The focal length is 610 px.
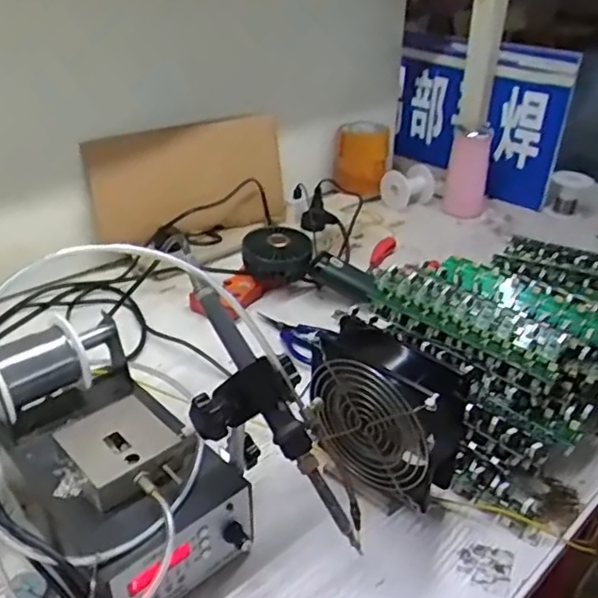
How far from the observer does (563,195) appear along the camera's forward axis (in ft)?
3.409

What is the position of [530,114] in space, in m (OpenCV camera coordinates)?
(0.392, -0.314, 1.037)

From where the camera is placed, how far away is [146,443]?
0.418 m

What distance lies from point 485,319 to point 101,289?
1.482 ft

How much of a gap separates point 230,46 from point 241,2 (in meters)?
0.119

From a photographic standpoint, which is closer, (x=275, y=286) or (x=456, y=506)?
(x=456, y=506)

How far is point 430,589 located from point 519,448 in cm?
13.9

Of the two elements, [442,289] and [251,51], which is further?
[251,51]

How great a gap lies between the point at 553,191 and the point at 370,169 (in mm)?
314

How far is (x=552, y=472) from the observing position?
20.59 inches

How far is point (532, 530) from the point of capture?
1.546ft

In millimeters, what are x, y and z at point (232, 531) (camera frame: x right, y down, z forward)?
(-46, 162, 424)

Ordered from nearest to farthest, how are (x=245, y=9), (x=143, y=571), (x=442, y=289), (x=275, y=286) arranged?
(x=143, y=571), (x=442, y=289), (x=275, y=286), (x=245, y=9)

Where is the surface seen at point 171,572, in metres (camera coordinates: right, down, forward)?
(-0.084, 0.180, 0.402)

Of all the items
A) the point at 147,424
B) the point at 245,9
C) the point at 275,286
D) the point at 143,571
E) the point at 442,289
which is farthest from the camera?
the point at 245,9

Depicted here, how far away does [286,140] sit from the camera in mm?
946

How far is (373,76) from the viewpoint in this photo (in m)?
1.067

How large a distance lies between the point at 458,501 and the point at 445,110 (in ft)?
2.749

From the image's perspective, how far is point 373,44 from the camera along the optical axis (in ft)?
3.295

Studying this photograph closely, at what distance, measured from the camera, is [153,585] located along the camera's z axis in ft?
1.247

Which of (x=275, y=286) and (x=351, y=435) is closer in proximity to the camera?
(x=351, y=435)

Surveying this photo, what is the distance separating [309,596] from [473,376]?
0.772 ft

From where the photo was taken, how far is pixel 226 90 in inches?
46.05
